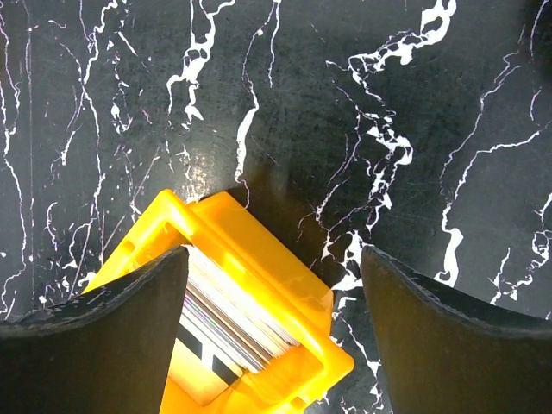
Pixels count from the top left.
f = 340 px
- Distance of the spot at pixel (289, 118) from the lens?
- approx. 8.2 in
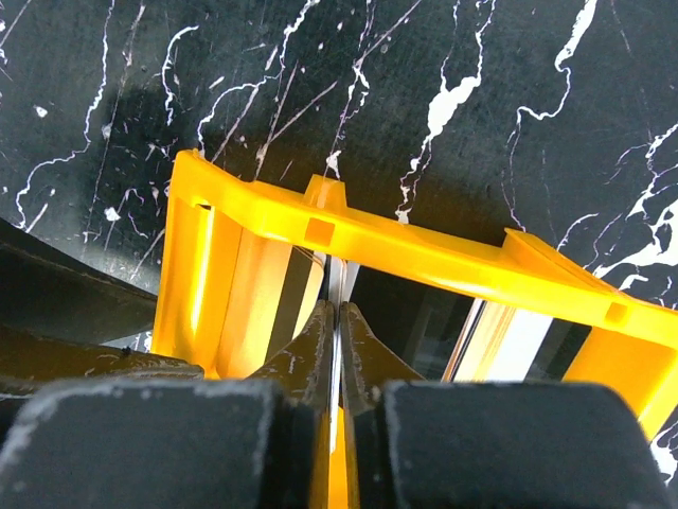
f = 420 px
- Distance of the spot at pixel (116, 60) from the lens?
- approx. 6.5 in
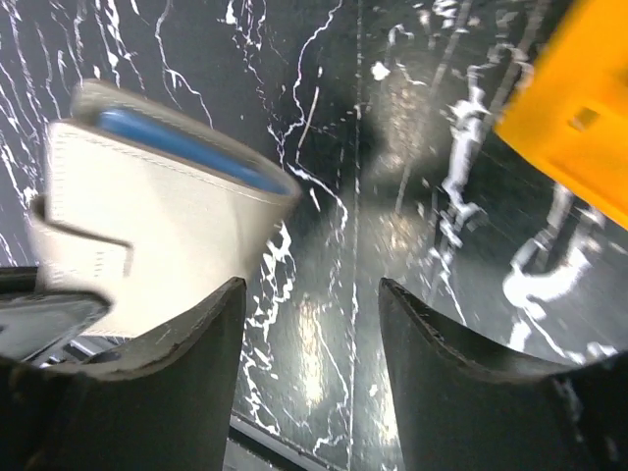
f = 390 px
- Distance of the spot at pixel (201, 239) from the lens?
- approx. 5.5 in
